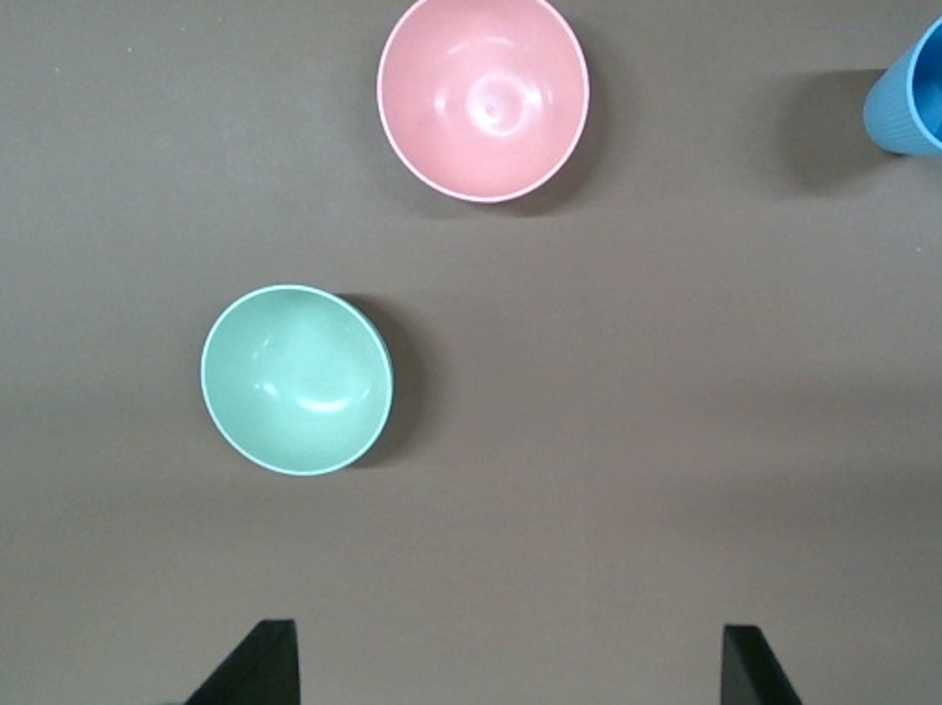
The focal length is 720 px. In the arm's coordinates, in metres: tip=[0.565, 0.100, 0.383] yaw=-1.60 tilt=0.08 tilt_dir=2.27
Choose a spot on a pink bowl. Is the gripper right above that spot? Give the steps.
Pink bowl: pixel (484, 90)
Where the gripper would land: (574, 372)
Offset right in the image ≈ -0.060 m
Offset up in the image ≈ 0.199 m
Image right, in the arm's axes = (cos(yaw), sin(yaw)) = (cos(-1.60), sin(-1.60)) = (-0.029, -1.000)
Image up, in the arm's axes = (-sin(yaw), cos(yaw)) = (1.000, -0.029)
Move = offset right × image right + offset up × image up = -0.060 × (-0.029, -1.000) + 0.199 × (1.000, -0.029) = (0.201, 0.054) m
New position = tip + move = (0.565, 0.100) + (0.201, 0.054) = (0.766, 0.154) m
Distance to move = √(0.201² + 0.054²) = 0.208 m
Lined up (within 0.02 m)? 0.208 ≥ 0.02, so no
